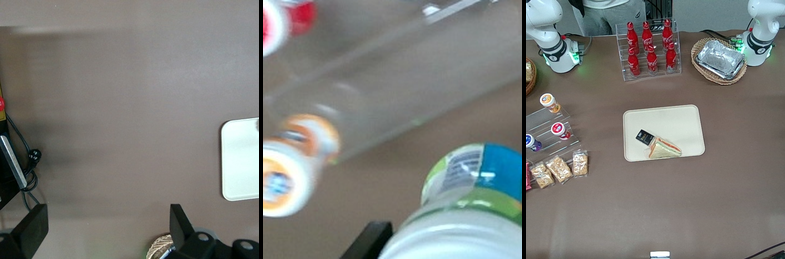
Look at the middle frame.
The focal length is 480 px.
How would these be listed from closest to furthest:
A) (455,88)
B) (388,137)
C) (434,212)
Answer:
1. (434,212)
2. (455,88)
3. (388,137)

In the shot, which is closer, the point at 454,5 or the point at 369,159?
the point at 454,5

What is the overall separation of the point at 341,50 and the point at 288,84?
0.08 meters

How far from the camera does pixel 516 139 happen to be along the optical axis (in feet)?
1.89

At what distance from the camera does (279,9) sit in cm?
41.4

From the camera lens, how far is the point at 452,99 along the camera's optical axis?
0.57 metres

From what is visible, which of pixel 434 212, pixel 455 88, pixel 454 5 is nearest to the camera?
pixel 434 212

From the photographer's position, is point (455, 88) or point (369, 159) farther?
point (369, 159)

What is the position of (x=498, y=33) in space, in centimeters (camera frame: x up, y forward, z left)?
(10.9, 53.3, -11.9)

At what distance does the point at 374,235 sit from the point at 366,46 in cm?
44.9

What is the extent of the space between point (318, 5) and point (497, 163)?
448 millimetres

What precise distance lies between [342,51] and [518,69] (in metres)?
0.21

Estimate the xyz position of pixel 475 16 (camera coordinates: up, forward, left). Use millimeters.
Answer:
(127, 533, -92)

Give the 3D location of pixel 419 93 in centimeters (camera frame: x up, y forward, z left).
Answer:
(4.3, 58.1, -3.3)

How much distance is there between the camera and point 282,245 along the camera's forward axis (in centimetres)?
70.1

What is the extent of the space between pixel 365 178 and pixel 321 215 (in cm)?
8.1

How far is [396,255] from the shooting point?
0.12m

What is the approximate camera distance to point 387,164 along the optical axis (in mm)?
625

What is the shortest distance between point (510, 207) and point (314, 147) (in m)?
0.30

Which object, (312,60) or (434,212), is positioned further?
(312,60)

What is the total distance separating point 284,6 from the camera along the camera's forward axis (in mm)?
425

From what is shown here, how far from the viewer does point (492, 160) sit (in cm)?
16.9

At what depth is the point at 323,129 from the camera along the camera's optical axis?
0.44 m
